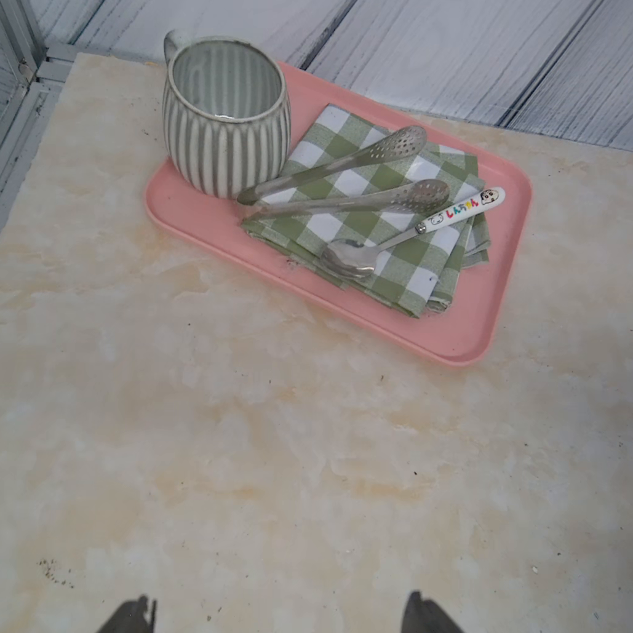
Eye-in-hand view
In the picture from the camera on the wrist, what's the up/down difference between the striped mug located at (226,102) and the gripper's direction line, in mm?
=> up: 124 millimeters
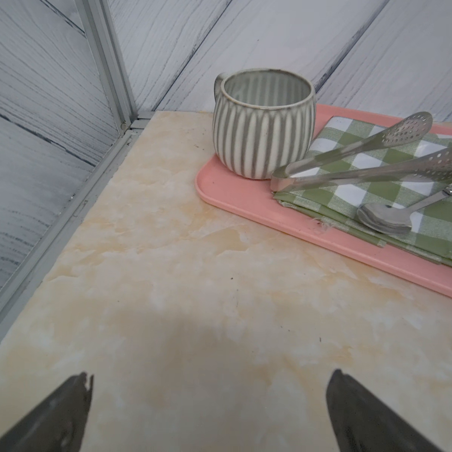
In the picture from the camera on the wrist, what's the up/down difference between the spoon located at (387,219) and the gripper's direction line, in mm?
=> up: 11 millimeters
